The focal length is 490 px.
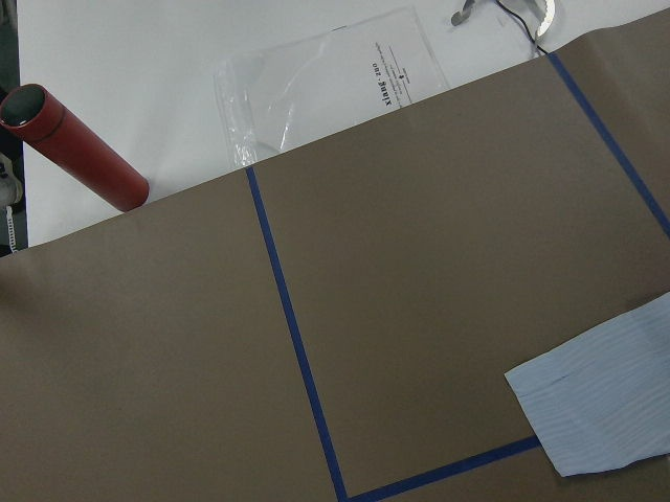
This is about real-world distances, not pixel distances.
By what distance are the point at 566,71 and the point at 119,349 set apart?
605mm

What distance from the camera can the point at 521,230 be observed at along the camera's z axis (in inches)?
20.19

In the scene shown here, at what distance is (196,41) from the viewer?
2.703ft

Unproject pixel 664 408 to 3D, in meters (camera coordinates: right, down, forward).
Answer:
(0.294, 0.138, 0.433)

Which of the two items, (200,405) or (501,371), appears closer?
(501,371)

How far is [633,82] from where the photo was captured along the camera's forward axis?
0.55 metres

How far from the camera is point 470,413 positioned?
46.1 centimetres

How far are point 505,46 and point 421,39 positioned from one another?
0.407ft

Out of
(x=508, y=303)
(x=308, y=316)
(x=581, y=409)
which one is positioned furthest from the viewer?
(x=308, y=316)

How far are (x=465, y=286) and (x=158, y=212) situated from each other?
0.37m

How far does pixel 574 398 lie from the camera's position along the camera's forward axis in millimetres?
449

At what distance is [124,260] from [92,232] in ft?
0.21

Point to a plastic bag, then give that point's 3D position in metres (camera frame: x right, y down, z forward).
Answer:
(326,85), at (-0.014, -0.258, 0.746)

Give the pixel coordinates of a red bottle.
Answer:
[73, 146]

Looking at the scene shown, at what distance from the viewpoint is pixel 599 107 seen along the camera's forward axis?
54.6 centimetres

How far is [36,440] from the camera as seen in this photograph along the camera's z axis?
52.6cm

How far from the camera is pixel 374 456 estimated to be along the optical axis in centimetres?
46.2

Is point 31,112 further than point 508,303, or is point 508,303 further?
point 31,112

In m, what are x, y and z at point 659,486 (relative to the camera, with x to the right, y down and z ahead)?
(0.277, 0.200, 0.414)
